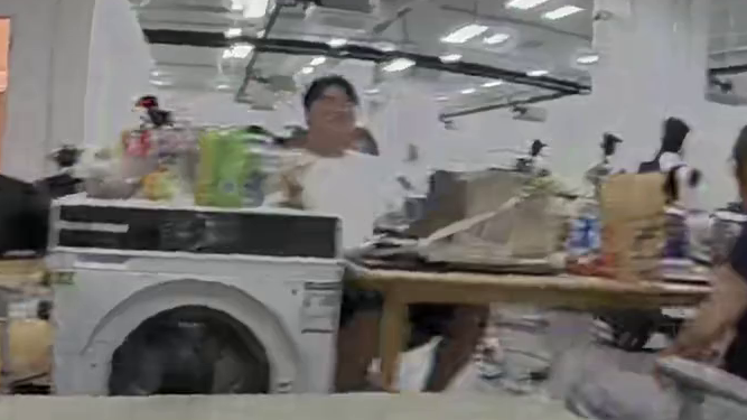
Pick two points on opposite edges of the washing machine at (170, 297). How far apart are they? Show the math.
Real span ≈ 57.9 cm
Opposite edges: (51, 295), (339, 301)
Span in pixels = √((339 - 51)² + (301 - 295)²) = 288 px
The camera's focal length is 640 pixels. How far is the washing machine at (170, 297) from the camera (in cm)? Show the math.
Depth = focal length × real span / span in pixels = 640 × 57.9 / 288 = 128.7 cm
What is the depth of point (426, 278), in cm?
126.4
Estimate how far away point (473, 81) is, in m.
8.001
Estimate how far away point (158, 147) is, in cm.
153.7
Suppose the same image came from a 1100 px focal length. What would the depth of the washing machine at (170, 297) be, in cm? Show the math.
Depth = focal length × real span / span in pixels = 1100 × 57.9 / 288 = 221.1 cm
